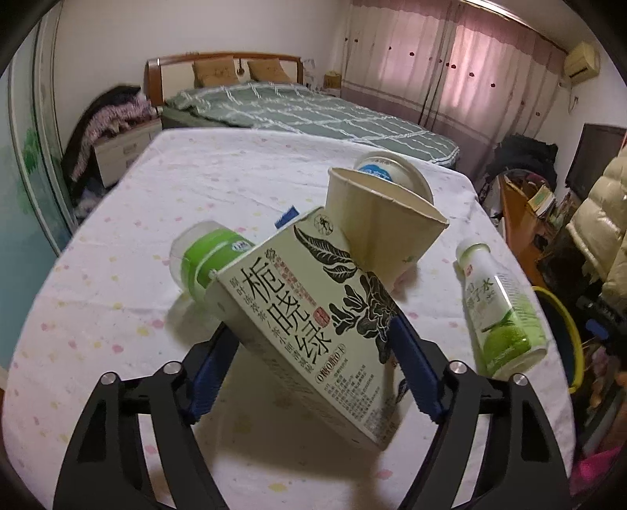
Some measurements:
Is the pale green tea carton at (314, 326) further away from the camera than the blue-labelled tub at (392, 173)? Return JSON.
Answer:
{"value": false}
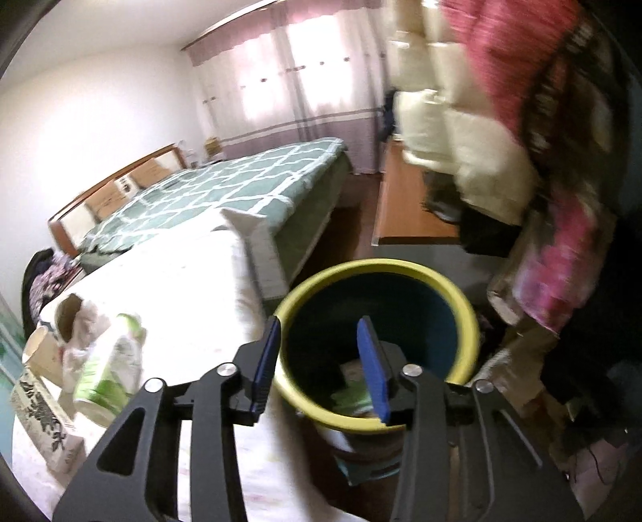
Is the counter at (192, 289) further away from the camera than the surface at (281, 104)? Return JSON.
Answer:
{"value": false}
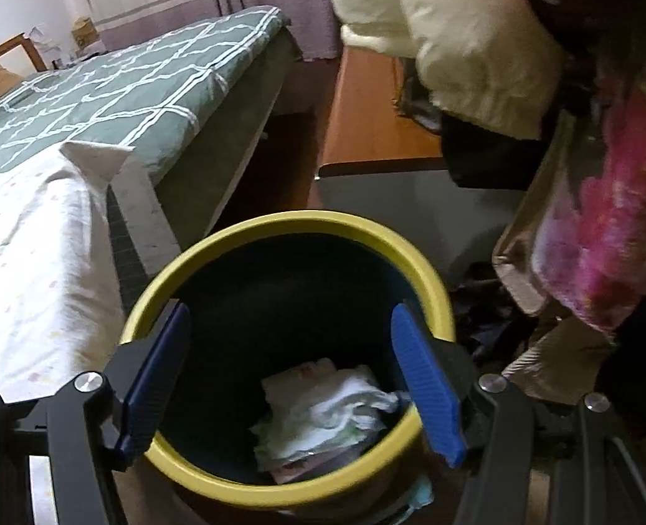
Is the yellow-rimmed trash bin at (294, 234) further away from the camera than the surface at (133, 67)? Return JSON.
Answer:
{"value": false}
